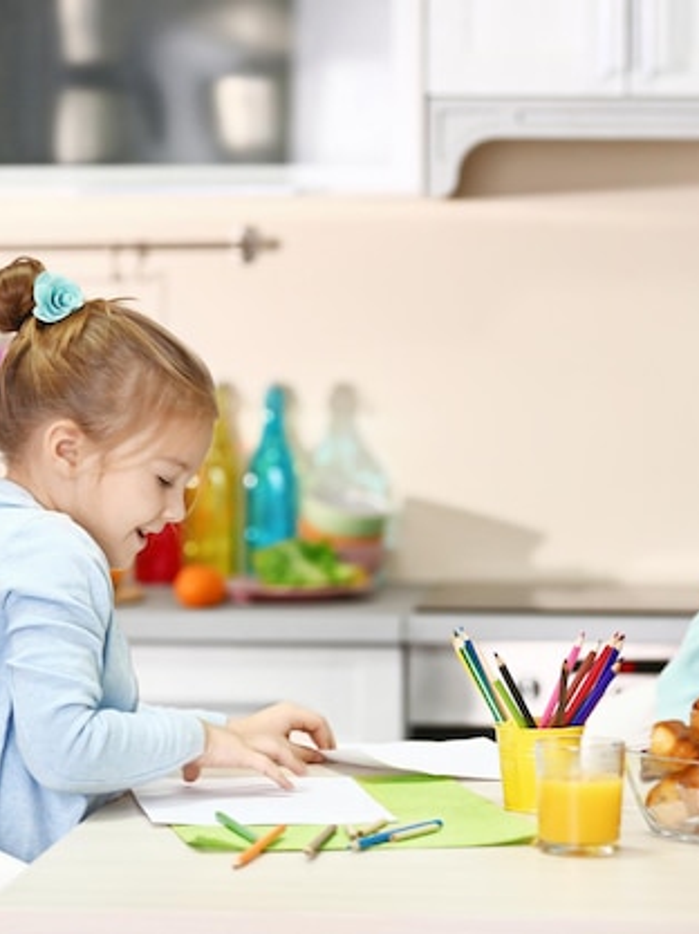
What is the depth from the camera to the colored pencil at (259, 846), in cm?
316.0
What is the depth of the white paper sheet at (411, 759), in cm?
356.2
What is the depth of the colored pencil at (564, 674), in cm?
337.4
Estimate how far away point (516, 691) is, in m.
3.362
